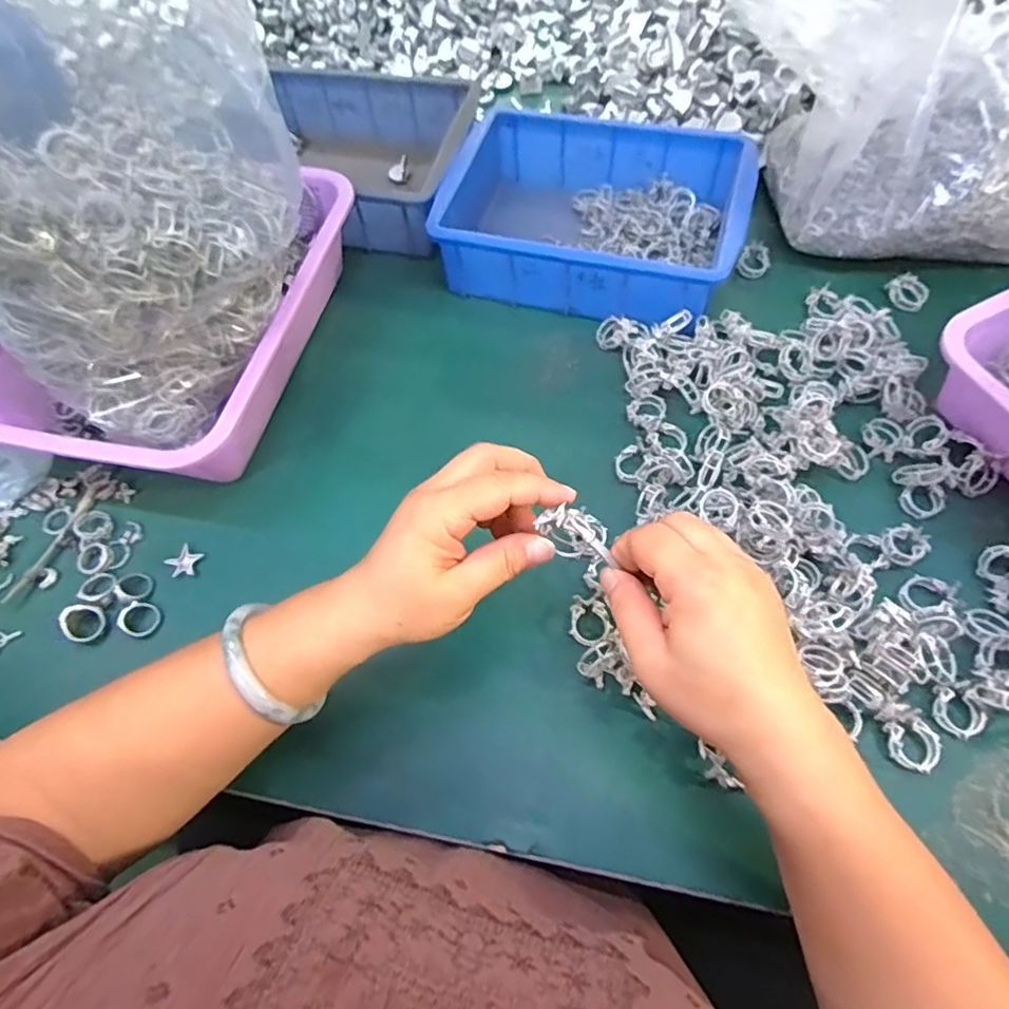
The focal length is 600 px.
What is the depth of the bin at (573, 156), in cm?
52.9
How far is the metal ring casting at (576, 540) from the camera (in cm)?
30.4
